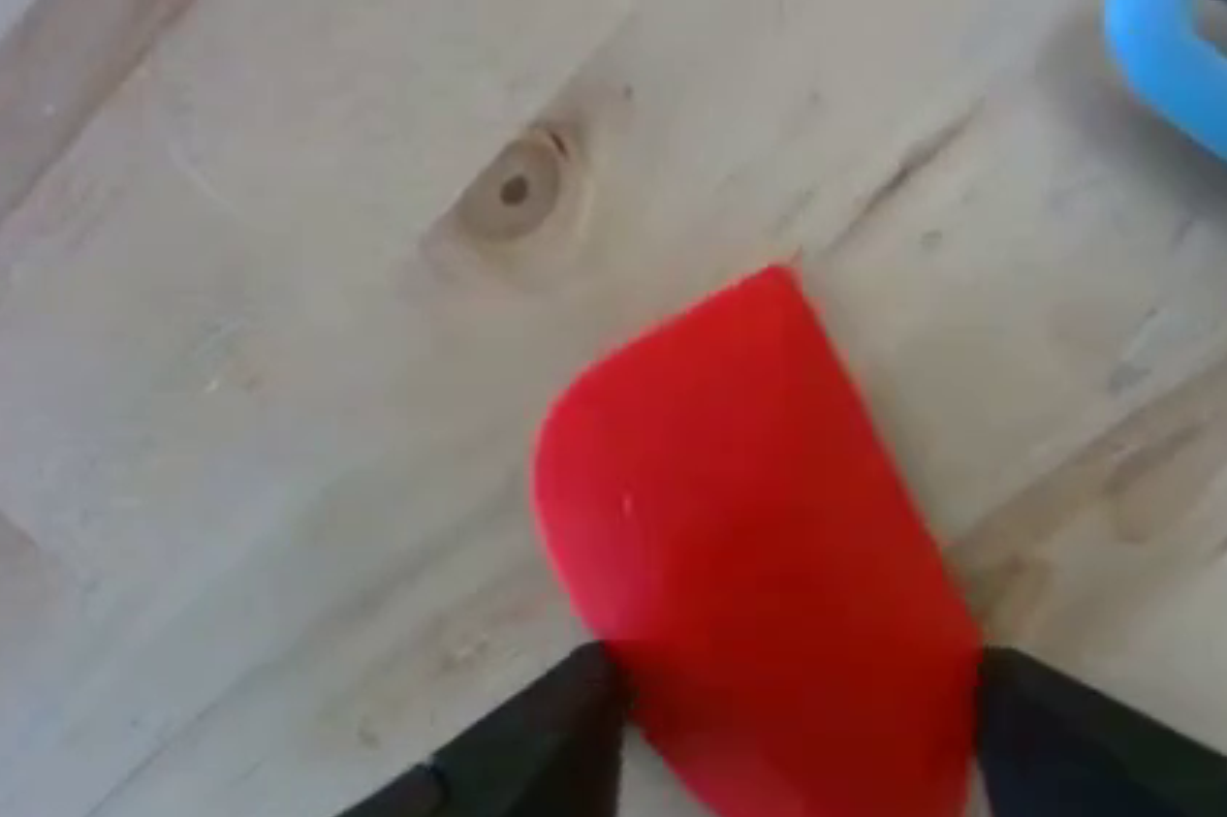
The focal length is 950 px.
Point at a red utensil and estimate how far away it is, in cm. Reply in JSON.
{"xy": [745, 553], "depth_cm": 9.0}
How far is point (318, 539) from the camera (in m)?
0.098
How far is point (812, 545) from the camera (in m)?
0.091
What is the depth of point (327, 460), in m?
0.096
